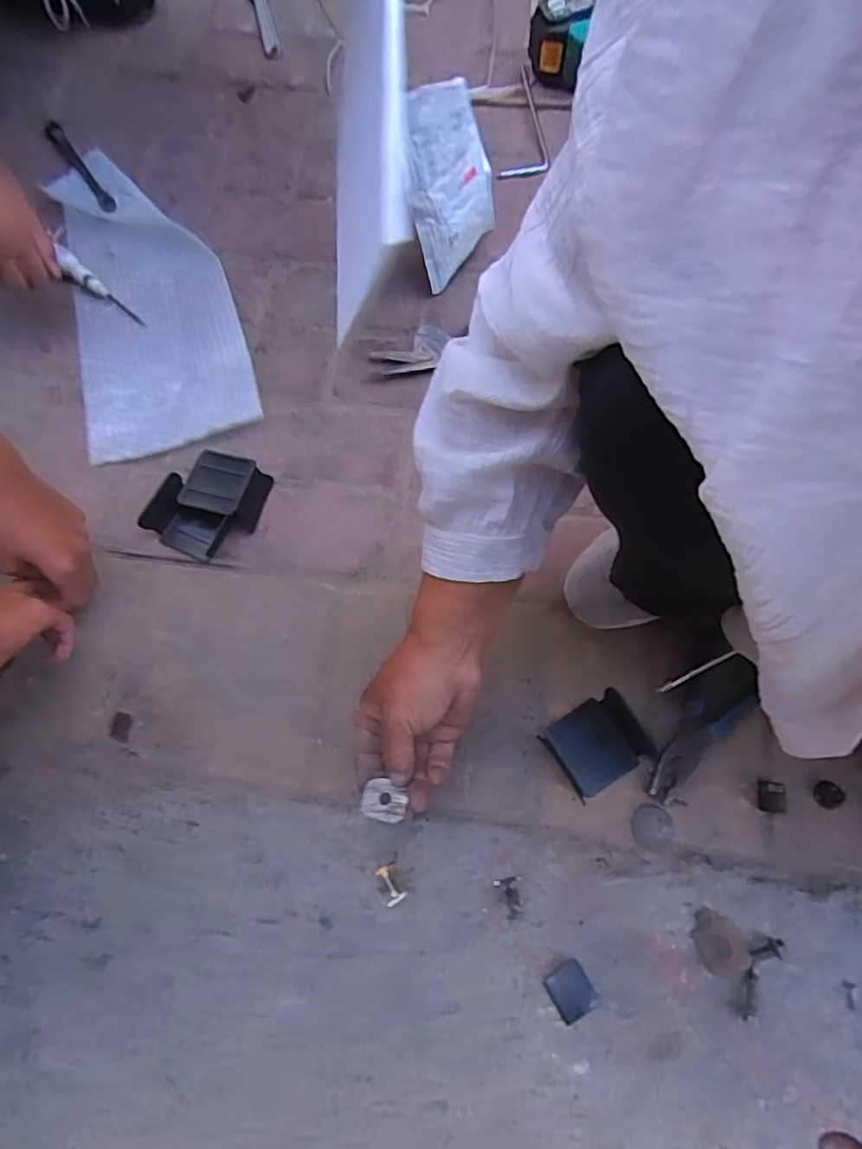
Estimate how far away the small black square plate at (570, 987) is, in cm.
47.3
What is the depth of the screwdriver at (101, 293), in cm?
72.3
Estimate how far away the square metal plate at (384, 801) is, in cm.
44.1
